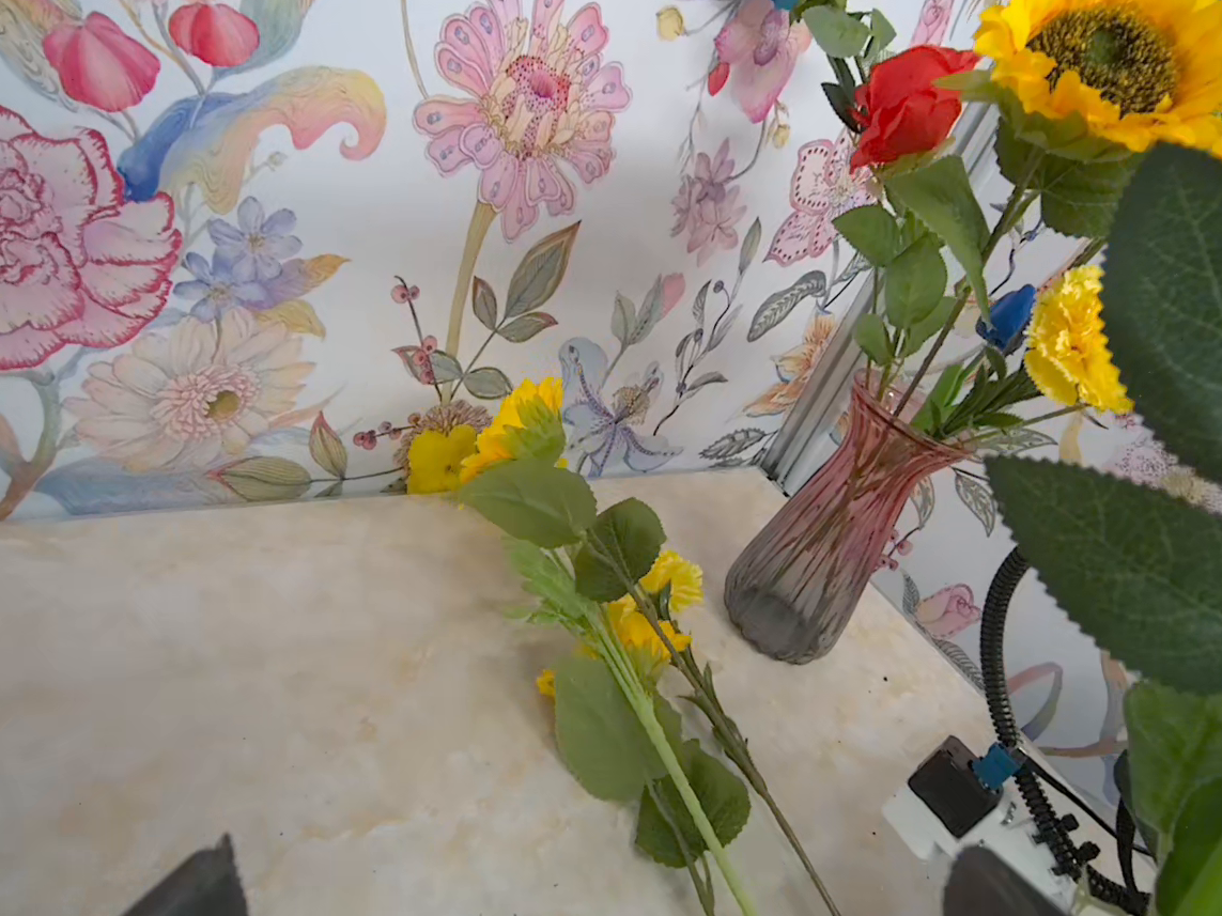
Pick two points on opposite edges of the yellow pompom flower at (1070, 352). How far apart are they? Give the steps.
Physical span ≈ 5.8 cm
Endpoints: (1055, 283), (1082, 404)
Apparent span = √((1082 - 1055)² + (404 - 283)²) = 124 px
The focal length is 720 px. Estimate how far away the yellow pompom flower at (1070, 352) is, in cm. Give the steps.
Depth = focal length · physical span / apparent span = 720 · 5.8 / 124 = 33.7 cm
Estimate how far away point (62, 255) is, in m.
0.376
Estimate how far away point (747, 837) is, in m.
0.454
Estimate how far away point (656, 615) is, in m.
0.537
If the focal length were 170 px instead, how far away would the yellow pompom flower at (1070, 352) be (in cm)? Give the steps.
Depth = focal length · physical span / apparent span = 170 · 5.8 / 124 = 8.0 cm
